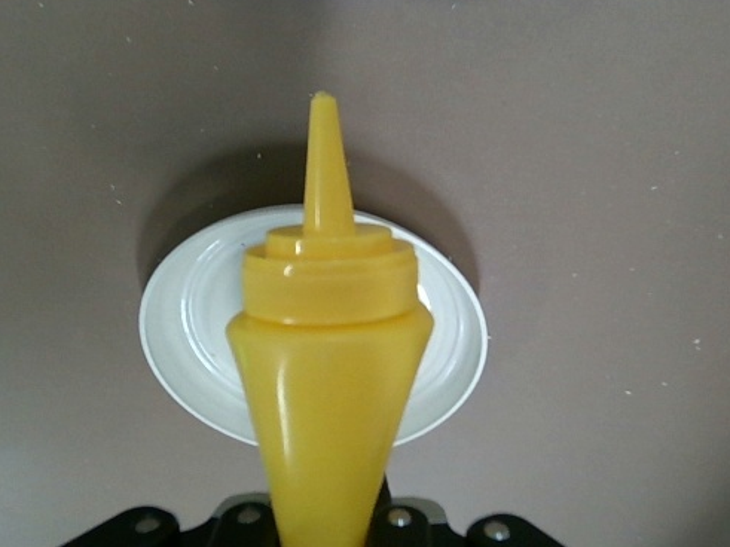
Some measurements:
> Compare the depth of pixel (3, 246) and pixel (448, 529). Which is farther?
pixel (3, 246)
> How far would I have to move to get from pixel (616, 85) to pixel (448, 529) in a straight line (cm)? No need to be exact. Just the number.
23
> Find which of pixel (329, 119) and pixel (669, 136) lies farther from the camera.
pixel (669, 136)
